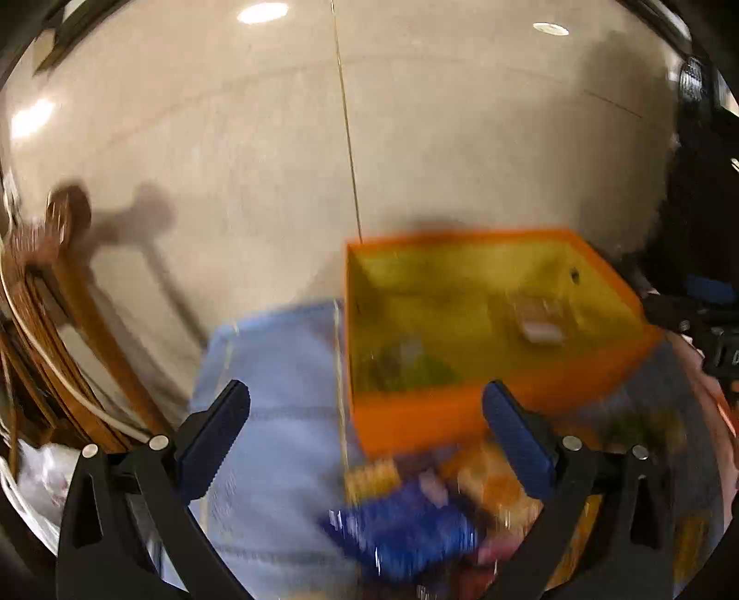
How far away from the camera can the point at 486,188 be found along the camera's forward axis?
11.57 inches

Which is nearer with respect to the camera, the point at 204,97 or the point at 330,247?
the point at 204,97

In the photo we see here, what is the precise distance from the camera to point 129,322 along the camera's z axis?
384mm

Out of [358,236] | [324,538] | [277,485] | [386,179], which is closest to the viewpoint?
[324,538]

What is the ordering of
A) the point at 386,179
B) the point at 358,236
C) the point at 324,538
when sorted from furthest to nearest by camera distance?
the point at 358,236, the point at 386,179, the point at 324,538

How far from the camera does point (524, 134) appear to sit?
0.811 ft

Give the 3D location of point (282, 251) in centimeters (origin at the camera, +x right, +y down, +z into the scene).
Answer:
(-10.2, -6.7, 33.3)

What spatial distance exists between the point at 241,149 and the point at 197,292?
0.216m

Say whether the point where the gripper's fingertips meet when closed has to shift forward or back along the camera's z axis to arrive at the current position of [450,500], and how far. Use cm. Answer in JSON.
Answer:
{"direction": "forward", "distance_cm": 3.9}

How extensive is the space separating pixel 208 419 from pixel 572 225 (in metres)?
0.455

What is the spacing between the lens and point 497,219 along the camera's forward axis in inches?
12.60

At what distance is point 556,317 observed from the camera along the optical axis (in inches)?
12.94

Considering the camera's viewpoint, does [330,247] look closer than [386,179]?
No

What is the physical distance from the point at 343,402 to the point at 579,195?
411mm

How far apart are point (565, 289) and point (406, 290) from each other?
248 mm

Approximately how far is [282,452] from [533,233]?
1.305 ft

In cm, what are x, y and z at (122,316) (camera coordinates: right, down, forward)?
(-44.0, 1.7, 37.4)

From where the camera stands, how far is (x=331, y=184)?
0.286 m

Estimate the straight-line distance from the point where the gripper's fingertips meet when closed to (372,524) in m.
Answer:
0.124

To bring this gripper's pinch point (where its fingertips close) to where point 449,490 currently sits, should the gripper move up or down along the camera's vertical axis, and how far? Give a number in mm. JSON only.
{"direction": "down", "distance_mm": 108}

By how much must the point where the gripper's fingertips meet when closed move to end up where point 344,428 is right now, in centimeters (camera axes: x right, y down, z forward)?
(-2.1, 8.5, 13.3)

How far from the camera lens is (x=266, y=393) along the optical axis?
0.299 metres

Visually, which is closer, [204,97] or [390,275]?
[204,97]

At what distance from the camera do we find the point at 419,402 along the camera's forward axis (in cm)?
16.6

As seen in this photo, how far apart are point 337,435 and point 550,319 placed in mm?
305

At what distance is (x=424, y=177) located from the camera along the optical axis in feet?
0.935

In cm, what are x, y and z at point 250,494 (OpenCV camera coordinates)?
(-11.1, 18.0, 21.2)
